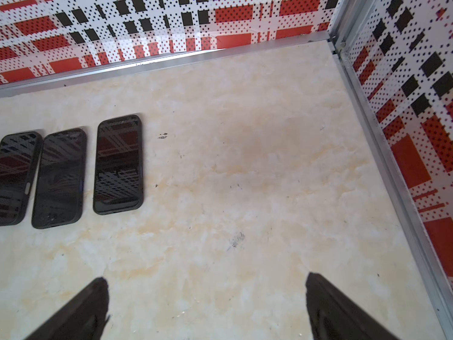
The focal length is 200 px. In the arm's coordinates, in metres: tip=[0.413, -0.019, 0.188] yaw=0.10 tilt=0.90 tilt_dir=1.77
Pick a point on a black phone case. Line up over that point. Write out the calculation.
Black phone case: pixel (17, 221)
Going straight down, the gripper lands at: (223, 283)
Offset right in the picture ≈ -0.306 m
Offset up in the picture ≈ 0.080 m
Picture right, in the arm's axes = (cos(yaw), sin(yaw)) = (cos(0.10), sin(0.10)) = (0.995, 0.100)
Picture up, in the arm's axes = (-sin(yaw), cos(yaw)) = (-0.100, 0.995)
Move = offset right × picture right + offset up × picture up = -0.306 × (0.995, 0.100) + 0.080 × (-0.100, 0.995) = (-0.312, 0.049) m
Target = tip + move = (0.413, -0.019) + (-0.312, 0.049) = (0.101, 0.030) m
Length of the move = √((-0.312)² + 0.049²) = 0.316 m
Lined up to begin with (within 0.02 m)? 0.316 ≥ 0.02, so no
